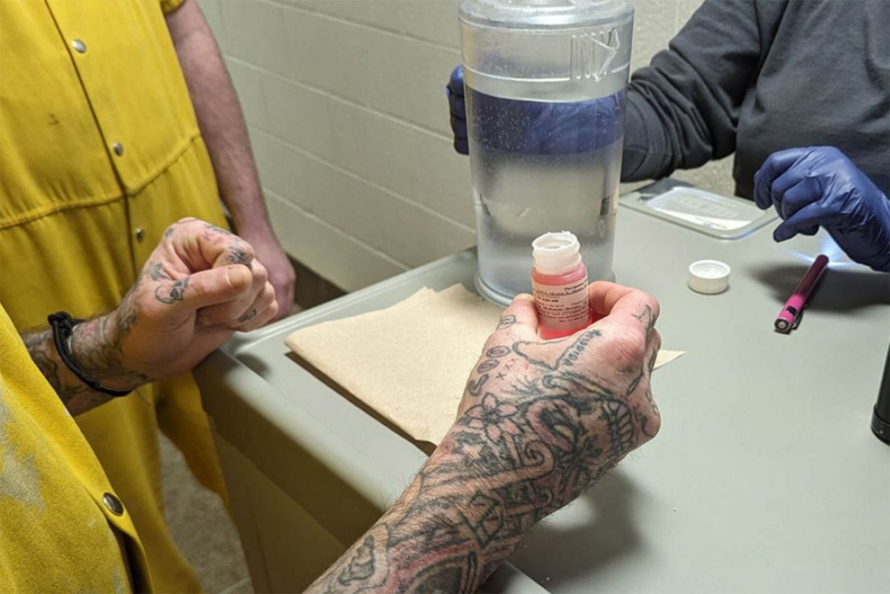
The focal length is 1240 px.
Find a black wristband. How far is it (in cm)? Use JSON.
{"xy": [65, 351], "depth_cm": 88.2}
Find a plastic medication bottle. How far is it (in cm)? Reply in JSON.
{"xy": [559, 285], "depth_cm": 70.1}
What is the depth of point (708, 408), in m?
0.77
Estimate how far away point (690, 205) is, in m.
1.01
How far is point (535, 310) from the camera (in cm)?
71.7
